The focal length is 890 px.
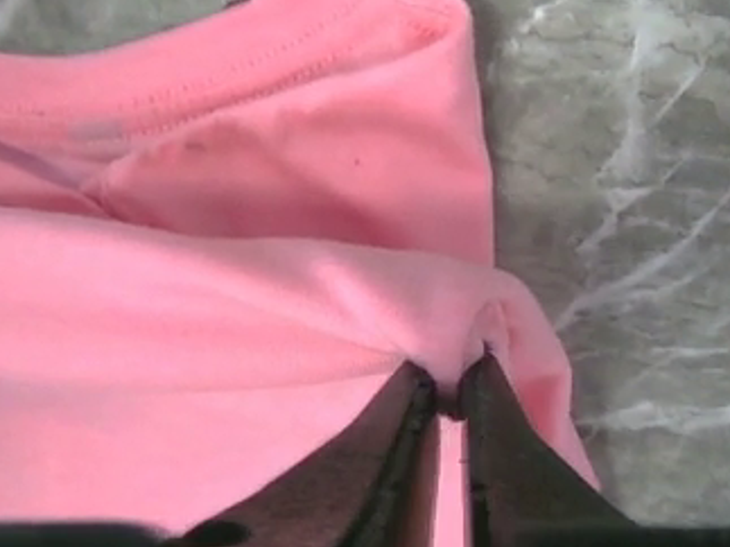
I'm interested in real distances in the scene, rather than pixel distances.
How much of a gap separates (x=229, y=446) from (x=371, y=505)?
156 millimetres

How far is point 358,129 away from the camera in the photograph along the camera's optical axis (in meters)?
0.20

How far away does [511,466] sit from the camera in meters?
0.09

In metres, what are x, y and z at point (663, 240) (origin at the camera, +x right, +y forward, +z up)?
(0.070, 0.202, 0.008)

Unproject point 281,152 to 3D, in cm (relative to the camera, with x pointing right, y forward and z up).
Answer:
(-1.9, 21.2, 2.8)

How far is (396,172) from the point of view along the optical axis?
206mm

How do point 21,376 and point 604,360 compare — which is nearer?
point 604,360

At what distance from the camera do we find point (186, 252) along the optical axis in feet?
0.69

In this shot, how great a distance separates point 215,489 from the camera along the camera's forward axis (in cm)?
24.0

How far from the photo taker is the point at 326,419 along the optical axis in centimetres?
21.9

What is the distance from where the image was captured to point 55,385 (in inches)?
9.43

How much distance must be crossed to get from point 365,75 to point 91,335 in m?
0.09

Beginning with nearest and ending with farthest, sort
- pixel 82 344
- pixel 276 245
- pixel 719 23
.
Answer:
pixel 719 23 < pixel 276 245 < pixel 82 344

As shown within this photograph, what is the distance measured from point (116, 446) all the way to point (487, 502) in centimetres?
18.0

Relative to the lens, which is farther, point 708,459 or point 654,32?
point 708,459

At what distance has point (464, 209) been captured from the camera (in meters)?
0.21

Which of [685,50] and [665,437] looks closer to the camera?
[685,50]

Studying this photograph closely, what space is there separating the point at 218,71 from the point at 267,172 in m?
0.03

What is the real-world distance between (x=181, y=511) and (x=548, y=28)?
157 mm

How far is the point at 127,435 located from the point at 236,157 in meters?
0.08

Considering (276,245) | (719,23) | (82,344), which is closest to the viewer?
(719,23)

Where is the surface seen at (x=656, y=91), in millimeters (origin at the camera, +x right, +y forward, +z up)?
(65, 191, 41)

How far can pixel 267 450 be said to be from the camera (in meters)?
0.23
